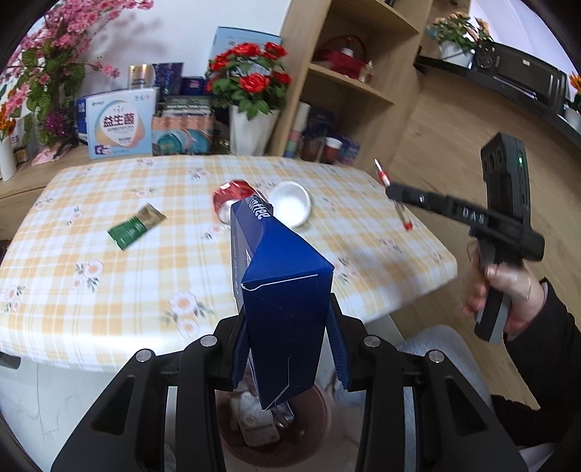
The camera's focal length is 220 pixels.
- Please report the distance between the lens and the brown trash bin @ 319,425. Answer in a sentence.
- The range from the camera to the brown trash bin @ 319,425 is 38.9 centimetres.
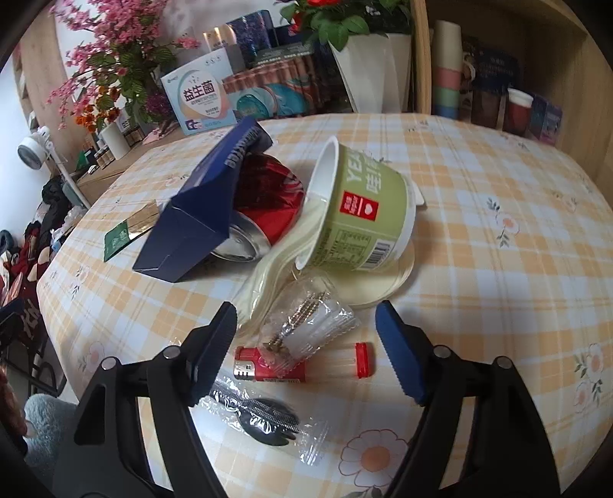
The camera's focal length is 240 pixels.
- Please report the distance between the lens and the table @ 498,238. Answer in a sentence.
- The range from the camera to the table @ 498,238 is 16.5 centimetres.
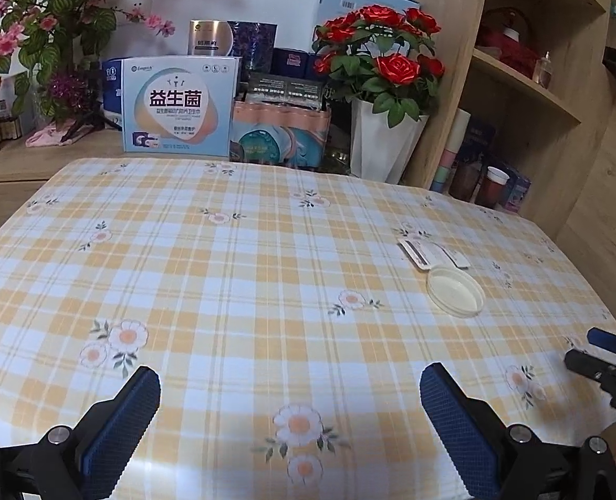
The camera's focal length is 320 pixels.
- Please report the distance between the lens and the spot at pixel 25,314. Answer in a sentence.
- The range from the camera to the spot at pixel 25,314 is 24.0 centimetres.
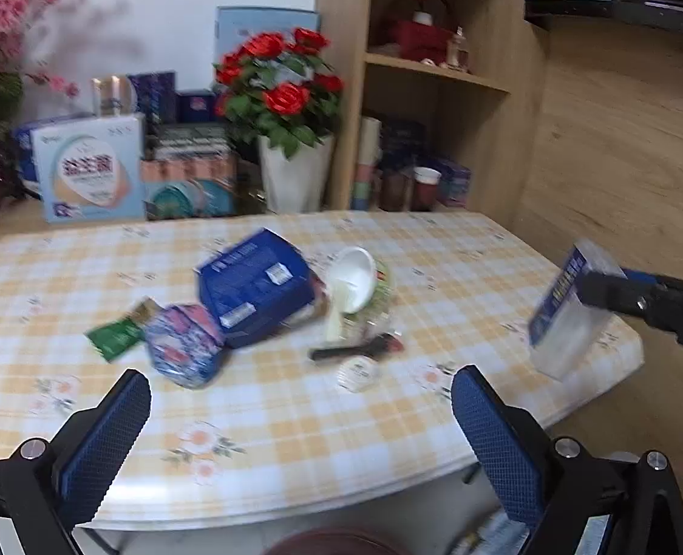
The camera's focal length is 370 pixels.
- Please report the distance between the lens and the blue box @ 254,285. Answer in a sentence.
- The range from the camera to the blue box @ 254,285 is 44.8 centimetres.
